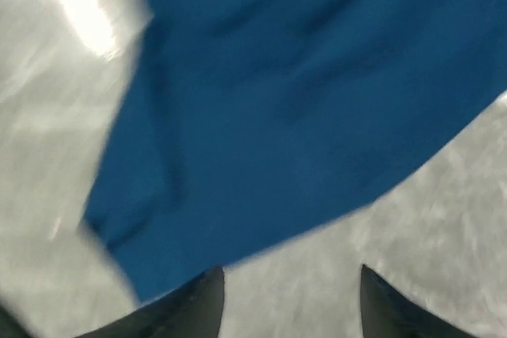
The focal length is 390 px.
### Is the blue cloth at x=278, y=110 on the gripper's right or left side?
left

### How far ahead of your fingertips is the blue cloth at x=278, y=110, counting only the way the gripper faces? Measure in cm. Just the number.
15.8

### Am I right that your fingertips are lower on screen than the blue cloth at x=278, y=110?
yes

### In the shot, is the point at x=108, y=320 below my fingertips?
yes

